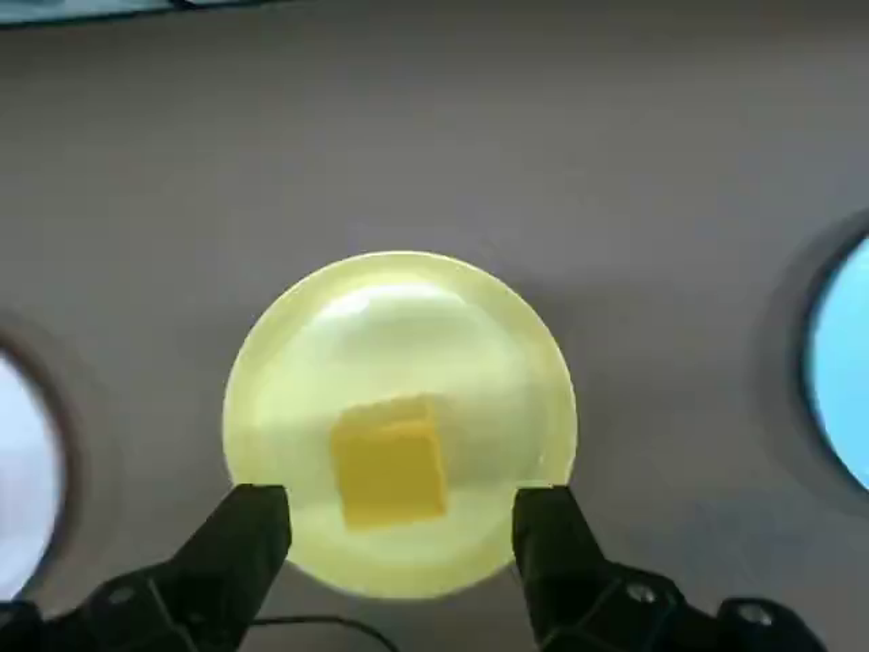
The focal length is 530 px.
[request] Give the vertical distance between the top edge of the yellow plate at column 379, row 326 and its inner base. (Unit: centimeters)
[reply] 1.1 cm
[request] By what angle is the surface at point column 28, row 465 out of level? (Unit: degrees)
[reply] 10 degrees
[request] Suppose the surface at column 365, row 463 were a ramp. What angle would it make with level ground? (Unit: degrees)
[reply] 2 degrees
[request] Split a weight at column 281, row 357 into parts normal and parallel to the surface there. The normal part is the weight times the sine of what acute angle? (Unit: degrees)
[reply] 73 degrees
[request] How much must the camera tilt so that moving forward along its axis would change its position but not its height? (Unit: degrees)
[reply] 87 degrees
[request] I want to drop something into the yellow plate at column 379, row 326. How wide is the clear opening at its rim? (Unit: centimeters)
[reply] 17.3 cm
